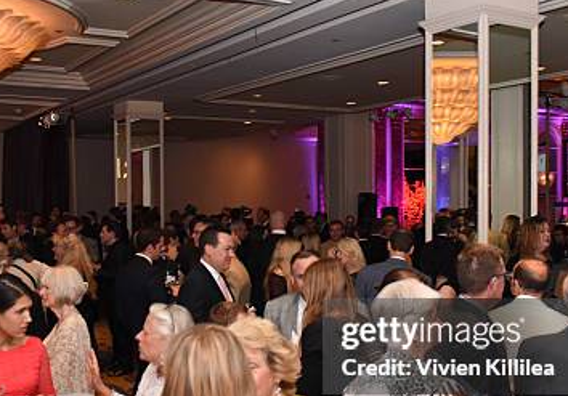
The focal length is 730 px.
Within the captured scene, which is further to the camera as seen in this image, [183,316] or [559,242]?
[559,242]

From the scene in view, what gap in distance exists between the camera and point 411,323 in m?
2.43

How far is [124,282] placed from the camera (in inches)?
216

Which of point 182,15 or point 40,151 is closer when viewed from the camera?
point 182,15

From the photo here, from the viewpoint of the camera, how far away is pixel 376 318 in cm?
262

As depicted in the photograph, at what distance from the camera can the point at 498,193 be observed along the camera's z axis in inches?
222

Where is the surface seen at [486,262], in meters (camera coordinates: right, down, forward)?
(0.95, 0.30, 3.48)

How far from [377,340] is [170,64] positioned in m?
6.67

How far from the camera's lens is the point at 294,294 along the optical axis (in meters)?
4.11

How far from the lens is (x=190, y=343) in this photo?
158cm

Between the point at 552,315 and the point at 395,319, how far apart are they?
115cm

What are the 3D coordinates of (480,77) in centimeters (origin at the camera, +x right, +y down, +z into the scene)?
(141, -86, 539)

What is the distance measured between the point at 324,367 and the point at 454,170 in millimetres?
4253

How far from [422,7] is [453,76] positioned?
77 cm

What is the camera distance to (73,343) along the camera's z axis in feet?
11.0

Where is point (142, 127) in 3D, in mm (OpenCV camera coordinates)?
(-2256, -1117, 11483)

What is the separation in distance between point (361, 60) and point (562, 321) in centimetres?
540

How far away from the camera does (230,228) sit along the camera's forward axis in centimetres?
782

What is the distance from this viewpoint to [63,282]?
364 centimetres

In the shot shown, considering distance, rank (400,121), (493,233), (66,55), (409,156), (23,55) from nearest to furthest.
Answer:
1. (493,233)
2. (23,55)
3. (66,55)
4. (400,121)
5. (409,156)

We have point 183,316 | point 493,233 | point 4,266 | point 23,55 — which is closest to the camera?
point 183,316

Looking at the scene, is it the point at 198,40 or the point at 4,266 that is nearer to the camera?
the point at 4,266

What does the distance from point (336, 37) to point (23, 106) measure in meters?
7.30
